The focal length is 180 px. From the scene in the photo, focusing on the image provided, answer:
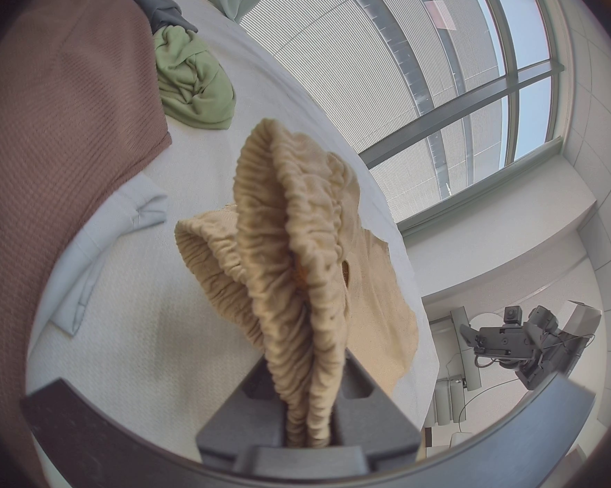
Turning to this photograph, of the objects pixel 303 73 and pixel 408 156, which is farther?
pixel 408 156

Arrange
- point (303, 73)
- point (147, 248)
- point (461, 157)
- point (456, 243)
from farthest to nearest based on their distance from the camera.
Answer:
point (456, 243)
point (461, 157)
point (303, 73)
point (147, 248)

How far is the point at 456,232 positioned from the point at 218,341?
228.2cm

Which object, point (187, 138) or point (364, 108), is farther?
point (364, 108)

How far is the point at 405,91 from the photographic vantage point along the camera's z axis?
909 millimetres

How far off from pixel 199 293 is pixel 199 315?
0.039ft

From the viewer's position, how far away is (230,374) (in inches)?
3.30

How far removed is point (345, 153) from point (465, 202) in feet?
5.75

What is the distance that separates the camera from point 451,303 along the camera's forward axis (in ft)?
6.22

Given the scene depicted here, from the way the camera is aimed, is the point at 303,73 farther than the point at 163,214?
Yes

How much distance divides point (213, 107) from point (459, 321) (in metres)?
2.65

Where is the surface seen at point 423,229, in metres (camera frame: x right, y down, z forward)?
(1.347, -0.163, 1.837)

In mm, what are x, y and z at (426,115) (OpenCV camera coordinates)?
(945, -985, 1032)

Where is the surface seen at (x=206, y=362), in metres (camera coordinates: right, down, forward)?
(-0.052, 0.064, 0.078)

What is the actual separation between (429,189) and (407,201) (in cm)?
25.9

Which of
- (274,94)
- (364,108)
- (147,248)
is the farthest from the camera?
(364,108)

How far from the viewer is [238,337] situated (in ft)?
0.32

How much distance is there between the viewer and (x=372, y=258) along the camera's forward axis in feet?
0.99

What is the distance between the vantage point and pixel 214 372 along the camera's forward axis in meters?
0.08

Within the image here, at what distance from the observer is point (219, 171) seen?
0.13 metres

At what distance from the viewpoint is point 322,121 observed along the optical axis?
63.6 cm

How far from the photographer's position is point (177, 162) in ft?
0.34

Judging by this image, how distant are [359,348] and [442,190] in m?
2.13
